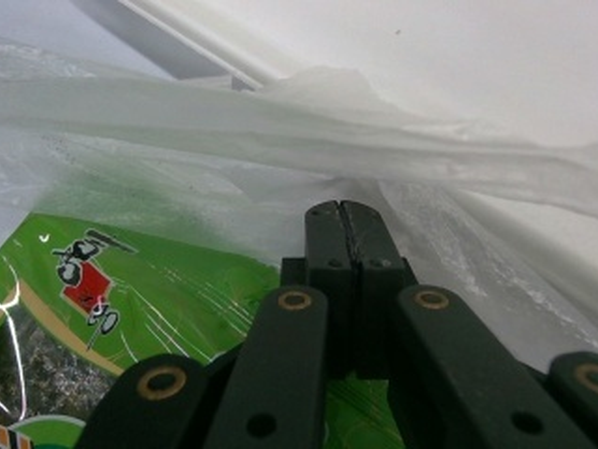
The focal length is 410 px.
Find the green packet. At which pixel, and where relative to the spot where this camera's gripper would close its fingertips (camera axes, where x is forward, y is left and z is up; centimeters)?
(135,289), offset (-1.5, 5.2, -0.9)

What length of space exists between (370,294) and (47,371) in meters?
0.079

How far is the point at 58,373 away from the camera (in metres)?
0.098

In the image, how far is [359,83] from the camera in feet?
0.396

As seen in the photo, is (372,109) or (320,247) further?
(372,109)

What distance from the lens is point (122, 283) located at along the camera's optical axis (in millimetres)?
97

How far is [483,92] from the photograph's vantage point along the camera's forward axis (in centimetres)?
11.7

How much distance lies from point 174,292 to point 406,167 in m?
0.065

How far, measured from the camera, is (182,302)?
9.6cm

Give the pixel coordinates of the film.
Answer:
[294, 131]

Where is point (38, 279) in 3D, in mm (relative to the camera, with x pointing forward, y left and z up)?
(101, 63, -13)

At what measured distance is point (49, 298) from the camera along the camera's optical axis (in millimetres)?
100

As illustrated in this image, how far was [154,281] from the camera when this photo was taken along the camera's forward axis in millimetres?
98

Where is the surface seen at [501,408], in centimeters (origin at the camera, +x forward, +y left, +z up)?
(4.8, -2.5, -2.3)

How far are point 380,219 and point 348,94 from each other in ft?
0.131

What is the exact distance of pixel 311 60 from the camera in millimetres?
132

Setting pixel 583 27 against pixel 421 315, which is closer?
pixel 421 315

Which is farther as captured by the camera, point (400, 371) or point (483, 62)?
point (483, 62)

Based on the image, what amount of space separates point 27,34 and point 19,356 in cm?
13.1
